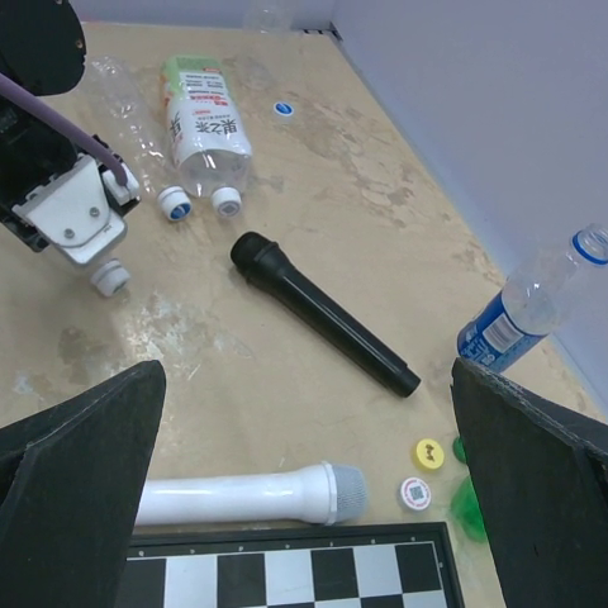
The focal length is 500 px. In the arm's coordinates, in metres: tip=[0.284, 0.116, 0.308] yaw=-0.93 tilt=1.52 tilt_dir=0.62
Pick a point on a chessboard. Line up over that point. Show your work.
Chessboard: pixel (350, 566)
Going straight down, the gripper lands at: (205, 551)
Error right in the picture ≈ 0.111 m
Error up in the picture ≈ -0.005 m
Picture right, in the arm's axes = (cos(yaw), sin(yaw)) = (cos(-0.93), sin(-0.93)) = (0.598, -0.802)
Picture up, in the arm's axes = (-sin(yaw), cos(yaw)) = (0.802, 0.598)
Move = error right · picture right + error up · picture up = 0.111 · (0.598, -0.802) + (-0.005) · (0.802, 0.598) = (0.062, -0.092) m
New position = tip + move = (0.284, 0.116) + (0.062, -0.092) = (0.346, 0.024) m
Distance to move = √(0.062² + (-0.092)²) = 0.111 m
Already lined up (within 0.02 m)? 0.111 ≥ 0.02, so no
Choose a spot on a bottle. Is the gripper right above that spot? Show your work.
Bottle: pixel (545, 288)
Going straight down, the gripper lands at: (205, 551)
Error right in the picture ≈ 0.223 m
Error up in the picture ≈ 0.170 m
Picture right, in the arm's axes = (cos(yaw), sin(yaw)) = (cos(-0.93), sin(-0.93)) = (0.598, -0.802)
Picture up, in the arm's axes = (-sin(yaw), cos(yaw)) = (0.802, 0.598)
Move = error right · picture right + error up · picture up = 0.223 · (0.598, -0.802) + 0.170 · (0.802, 0.598) = (0.270, -0.077) m
New position = tip + move = (0.284, 0.116) + (0.270, -0.077) = (0.554, 0.039) m
Distance to move = √(0.270² + (-0.077)²) = 0.281 m
Lined up (within 0.02 m)? 0.281 ≥ 0.02, so no
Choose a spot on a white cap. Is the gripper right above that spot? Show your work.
White cap: pixel (227, 202)
Going straight down, the gripper lands at: (205, 551)
Error right in the picture ≈ -0.022 m, after correcting for the viewing angle (in raw pixels, the point is right of the landing spot)
Error up in the picture ≈ 0.326 m
Picture right, in the arm's axes = (cos(yaw), sin(yaw)) = (cos(-0.93), sin(-0.93)) = (0.598, -0.802)
Picture up, in the arm's axes = (-sin(yaw), cos(yaw)) = (0.802, 0.598)
Move = error right · picture right + error up · picture up = -0.022 · (0.598, -0.802) + 0.326 · (0.802, 0.598) = (0.248, 0.213) m
New position = tip + move = (0.284, 0.116) + (0.248, 0.213) = (0.532, 0.329) m
Distance to move = √(0.248² + 0.213²) = 0.327 m
Lined up (within 0.02 m)? 0.327 ≥ 0.02, so no
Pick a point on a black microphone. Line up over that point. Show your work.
Black microphone: pixel (257, 256)
Going straight down, the gripper lands at: (205, 551)
Error right in the picture ≈ 0.016 m
Error up in the picture ≈ 0.265 m
Picture right, in the arm's axes = (cos(yaw), sin(yaw)) = (cos(-0.93), sin(-0.93)) = (0.598, -0.802)
Picture up, in the arm's axes = (-sin(yaw), cos(yaw)) = (0.802, 0.598)
Move = error right · picture right + error up · picture up = 0.016 · (0.598, -0.802) + 0.265 · (0.802, 0.598) = (0.222, 0.146) m
New position = tip + move = (0.284, 0.116) + (0.222, 0.146) = (0.506, 0.262) m
Distance to move = √(0.222² + 0.146²) = 0.266 m
Already lined up (within 0.02 m)? 0.266 ≥ 0.02, so no
